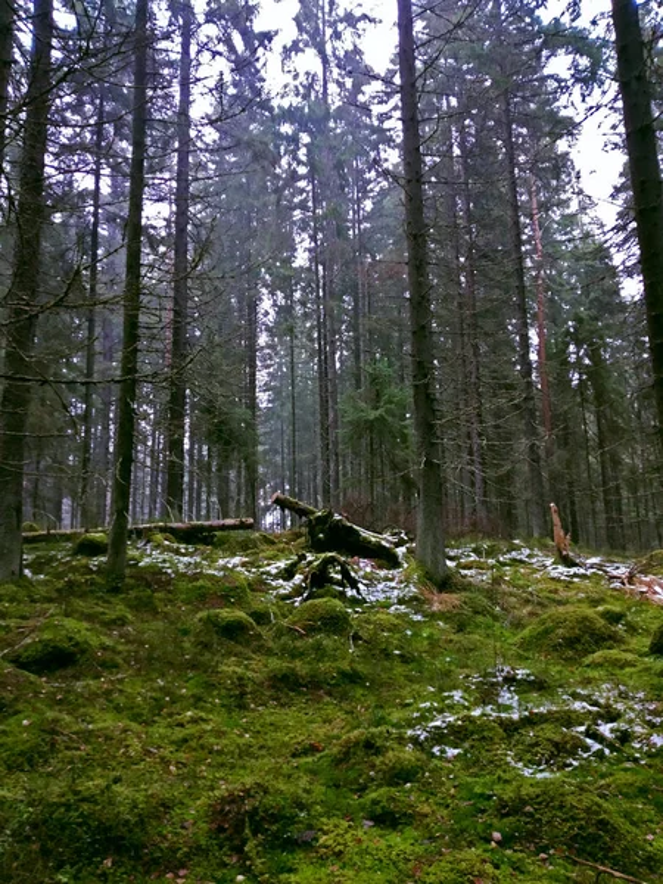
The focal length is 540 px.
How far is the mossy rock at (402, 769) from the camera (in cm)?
381.2
